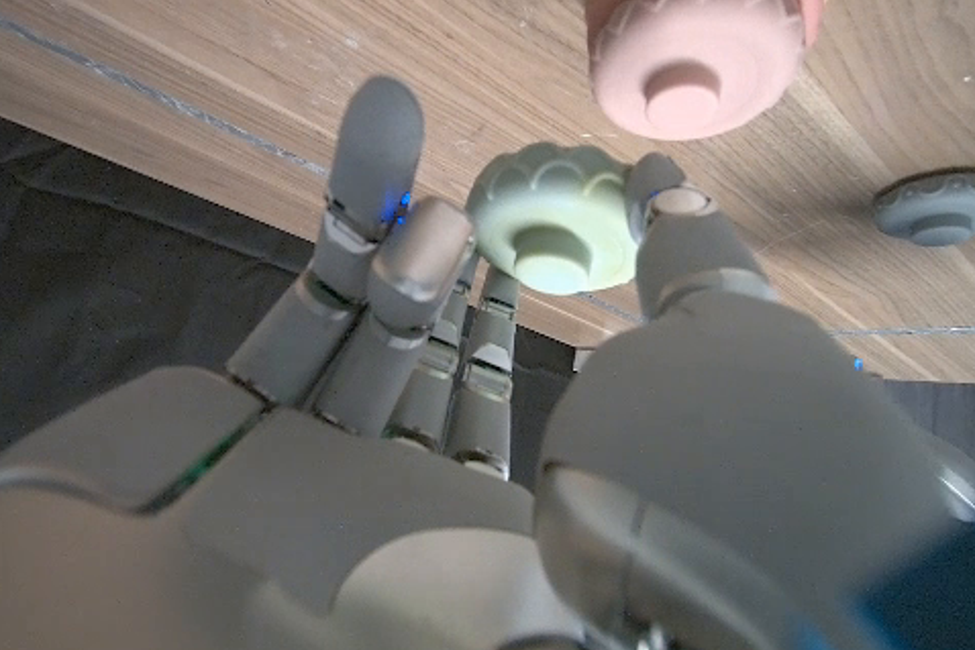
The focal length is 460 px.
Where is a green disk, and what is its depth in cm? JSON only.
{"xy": [559, 221], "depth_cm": 13.0}
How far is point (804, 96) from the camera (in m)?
0.238
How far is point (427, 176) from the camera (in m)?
0.420
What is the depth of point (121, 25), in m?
0.324
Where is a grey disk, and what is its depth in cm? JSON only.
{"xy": [945, 204], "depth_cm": 26.5}
